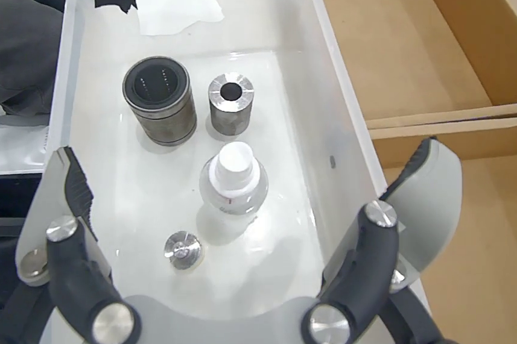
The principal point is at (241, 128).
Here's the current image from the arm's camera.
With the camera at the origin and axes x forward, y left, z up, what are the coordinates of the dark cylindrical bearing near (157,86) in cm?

(25.1, 6.6, 3.7)

